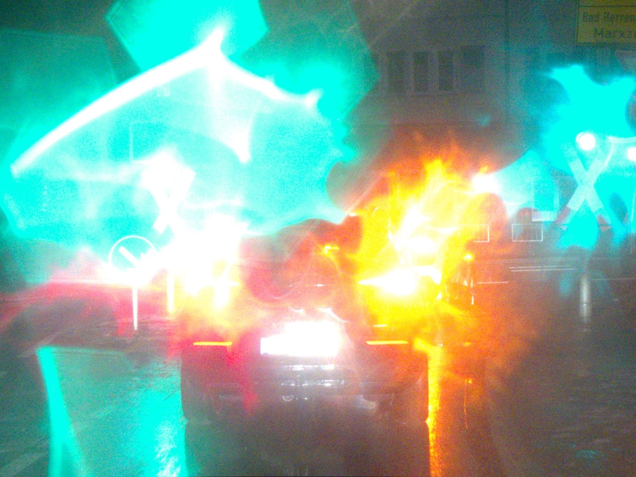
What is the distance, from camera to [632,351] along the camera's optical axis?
1372 centimetres

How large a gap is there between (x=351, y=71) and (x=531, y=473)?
1340 inches

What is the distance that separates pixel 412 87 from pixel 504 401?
3134 centimetres

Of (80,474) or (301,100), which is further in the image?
(301,100)

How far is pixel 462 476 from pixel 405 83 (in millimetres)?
34021

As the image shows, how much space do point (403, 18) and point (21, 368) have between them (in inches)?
1157

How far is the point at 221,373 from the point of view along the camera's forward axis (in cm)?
920

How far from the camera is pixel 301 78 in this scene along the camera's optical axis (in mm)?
41610

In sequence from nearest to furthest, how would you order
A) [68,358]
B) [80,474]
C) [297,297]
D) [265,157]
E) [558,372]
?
[80,474] → [297,297] → [558,372] → [68,358] → [265,157]

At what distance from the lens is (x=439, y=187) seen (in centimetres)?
4114

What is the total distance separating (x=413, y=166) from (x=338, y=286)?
3230cm

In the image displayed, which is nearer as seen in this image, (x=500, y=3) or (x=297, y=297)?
(x=297, y=297)

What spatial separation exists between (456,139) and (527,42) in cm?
354

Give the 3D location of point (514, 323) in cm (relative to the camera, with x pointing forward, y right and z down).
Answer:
(1858, 267, 115)

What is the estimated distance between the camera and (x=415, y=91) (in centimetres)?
4107

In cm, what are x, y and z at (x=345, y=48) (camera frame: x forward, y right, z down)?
(4127, 82, -571)

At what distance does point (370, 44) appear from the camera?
41.2m

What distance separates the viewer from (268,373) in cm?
912

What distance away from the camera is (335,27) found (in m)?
41.3

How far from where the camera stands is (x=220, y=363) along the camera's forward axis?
9.17m

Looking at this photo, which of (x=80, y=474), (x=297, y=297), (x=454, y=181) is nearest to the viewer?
(x=80, y=474)

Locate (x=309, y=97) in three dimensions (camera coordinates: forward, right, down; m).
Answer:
(41.61, -0.26, -4.28)
